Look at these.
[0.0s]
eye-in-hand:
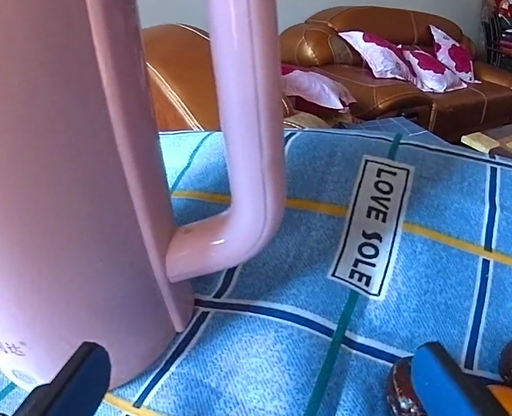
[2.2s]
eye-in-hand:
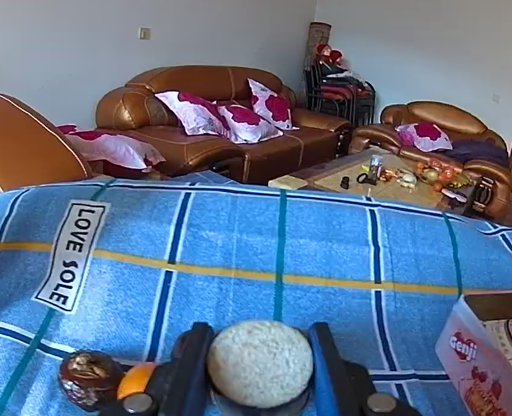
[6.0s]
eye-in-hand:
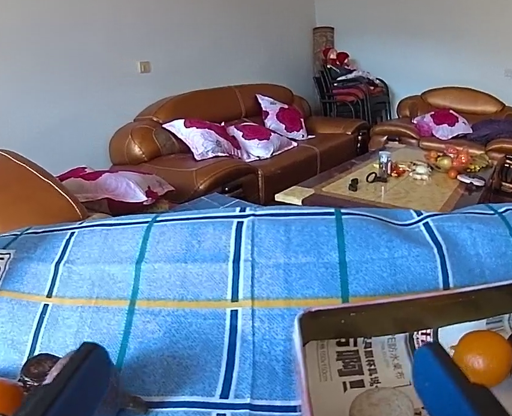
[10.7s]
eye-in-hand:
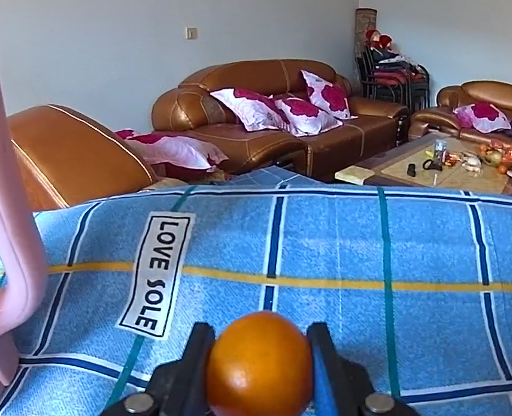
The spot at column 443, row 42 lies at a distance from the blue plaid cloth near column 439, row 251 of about 423.4 centimeters.
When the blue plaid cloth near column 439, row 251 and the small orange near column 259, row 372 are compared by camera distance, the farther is the blue plaid cloth.
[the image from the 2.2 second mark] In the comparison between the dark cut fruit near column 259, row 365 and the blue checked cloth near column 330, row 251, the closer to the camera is the dark cut fruit.
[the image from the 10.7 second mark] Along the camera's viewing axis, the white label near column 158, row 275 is 24.3 centimeters out.
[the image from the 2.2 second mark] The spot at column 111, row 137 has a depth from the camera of 128.8 centimeters.
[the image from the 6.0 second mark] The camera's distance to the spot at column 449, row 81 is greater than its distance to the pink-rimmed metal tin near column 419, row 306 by 326.9 centimeters.
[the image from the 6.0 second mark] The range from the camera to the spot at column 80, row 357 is 8.8 centimeters.
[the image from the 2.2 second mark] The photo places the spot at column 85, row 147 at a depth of 118.9 centimeters.
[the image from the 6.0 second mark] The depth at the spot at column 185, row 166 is 200.4 centimeters.
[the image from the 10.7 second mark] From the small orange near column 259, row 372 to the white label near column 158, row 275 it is 16.6 centimeters.
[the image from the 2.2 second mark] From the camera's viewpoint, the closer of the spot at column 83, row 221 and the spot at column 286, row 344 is the spot at column 286, row 344.
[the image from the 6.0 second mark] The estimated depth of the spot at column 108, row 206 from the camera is 129.9 centimeters.
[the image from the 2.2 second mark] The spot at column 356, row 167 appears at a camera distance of 190.1 centimeters.
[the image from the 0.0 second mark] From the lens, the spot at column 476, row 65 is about 266.7 centimeters away.
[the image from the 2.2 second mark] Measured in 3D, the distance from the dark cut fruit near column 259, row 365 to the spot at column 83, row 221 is 22.3 centimeters.
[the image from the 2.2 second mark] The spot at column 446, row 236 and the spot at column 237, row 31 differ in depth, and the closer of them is the spot at column 446, row 236.
